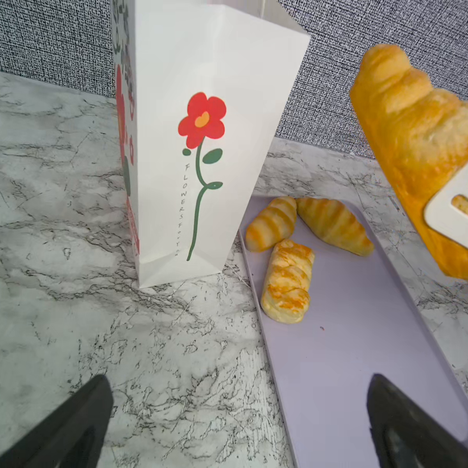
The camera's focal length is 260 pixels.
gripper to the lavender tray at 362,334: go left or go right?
Right, judging by the image.
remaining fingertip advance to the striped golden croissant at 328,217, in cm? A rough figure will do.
Approx. 34 cm.
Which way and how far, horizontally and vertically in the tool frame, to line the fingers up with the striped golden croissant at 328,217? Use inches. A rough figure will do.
The alignment correction needed for the striped golden croissant at 328,217 in the tool frame is 6 in right and 3 in down.
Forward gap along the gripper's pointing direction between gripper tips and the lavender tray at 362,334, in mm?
The lavender tray at 362,334: 212 mm.
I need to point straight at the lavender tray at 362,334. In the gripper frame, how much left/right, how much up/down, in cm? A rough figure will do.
The in-plane displacement from the gripper axis to the lavender tray at 362,334 amounts to 18 cm right and 19 cm down.
